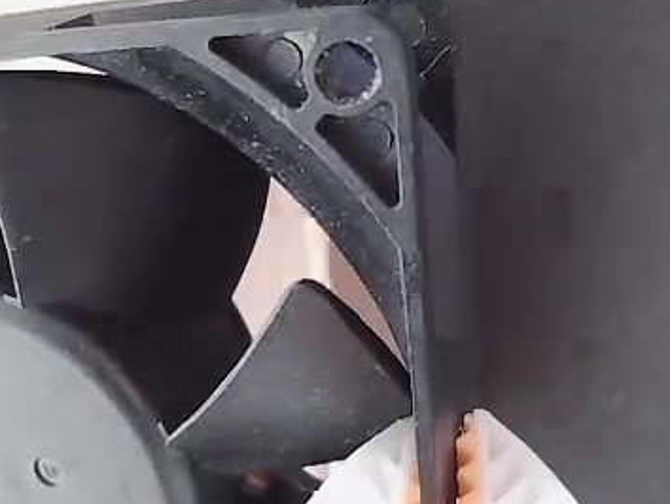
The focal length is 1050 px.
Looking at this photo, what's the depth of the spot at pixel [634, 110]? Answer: 36.4 cm
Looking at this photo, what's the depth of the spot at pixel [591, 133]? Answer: 37.2 cm
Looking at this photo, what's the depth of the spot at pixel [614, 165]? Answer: 36.9 cm
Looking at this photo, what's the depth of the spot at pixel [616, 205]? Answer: 37.0 cm
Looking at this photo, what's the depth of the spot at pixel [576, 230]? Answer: 37.7 cm
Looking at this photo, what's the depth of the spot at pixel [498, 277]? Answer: 39.2 cm
